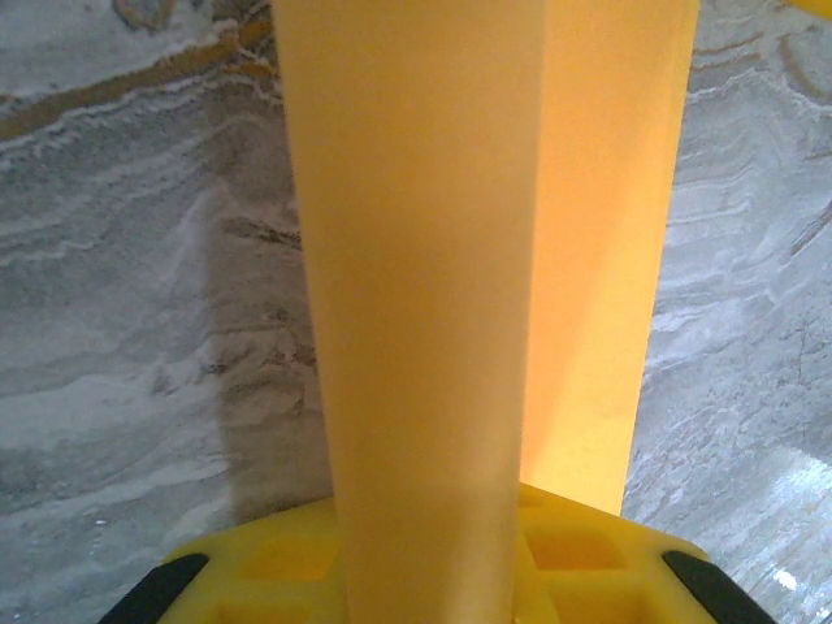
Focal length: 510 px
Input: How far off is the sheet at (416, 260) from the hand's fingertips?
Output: 0.064 metres.
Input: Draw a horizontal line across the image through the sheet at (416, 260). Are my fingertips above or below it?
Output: Below.
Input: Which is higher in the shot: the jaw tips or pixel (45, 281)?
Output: Pixel (45, 281).
